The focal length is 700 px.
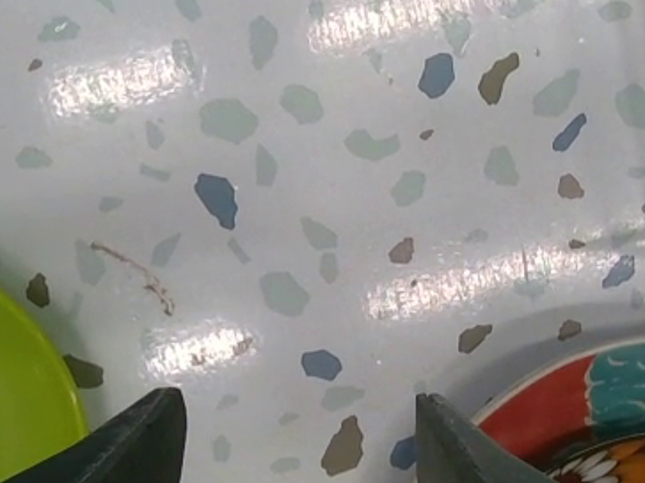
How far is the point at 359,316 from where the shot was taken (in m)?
0.26

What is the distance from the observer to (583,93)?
25.3cm

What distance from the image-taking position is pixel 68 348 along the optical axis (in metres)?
0.26

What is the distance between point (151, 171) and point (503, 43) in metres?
0.13

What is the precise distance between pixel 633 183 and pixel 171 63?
174mm

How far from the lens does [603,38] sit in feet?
0.82

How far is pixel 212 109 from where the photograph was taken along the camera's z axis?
0.24 metres

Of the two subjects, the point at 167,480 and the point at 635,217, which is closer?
the point at 167,480

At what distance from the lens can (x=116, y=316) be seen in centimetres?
25.6

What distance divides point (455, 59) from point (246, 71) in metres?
0.07

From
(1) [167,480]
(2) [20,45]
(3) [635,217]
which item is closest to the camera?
(1) [167,480]

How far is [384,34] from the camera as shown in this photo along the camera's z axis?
245 mm

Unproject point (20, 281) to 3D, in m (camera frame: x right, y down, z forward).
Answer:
(-0.109, 0.015, 0.251)

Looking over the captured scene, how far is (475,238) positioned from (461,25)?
7.6 cm

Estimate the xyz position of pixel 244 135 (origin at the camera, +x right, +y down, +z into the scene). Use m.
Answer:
(-0.027, -0.037, 0.248)

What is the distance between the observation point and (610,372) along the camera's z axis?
0.25 meters

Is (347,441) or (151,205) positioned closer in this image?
(151,205)

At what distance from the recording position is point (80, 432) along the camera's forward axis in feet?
0.80

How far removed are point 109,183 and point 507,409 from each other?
16.3cm

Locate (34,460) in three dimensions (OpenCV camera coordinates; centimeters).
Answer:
(-10.7, 8.2, 25.4)

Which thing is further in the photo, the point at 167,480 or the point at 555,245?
the point at 555,245

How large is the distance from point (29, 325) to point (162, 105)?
0.09m

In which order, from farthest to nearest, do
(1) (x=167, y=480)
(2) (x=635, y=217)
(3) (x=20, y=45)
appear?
(2) (x=635, y=217) > (3) (x=20, y=45) > (1) (x=167, y=480)
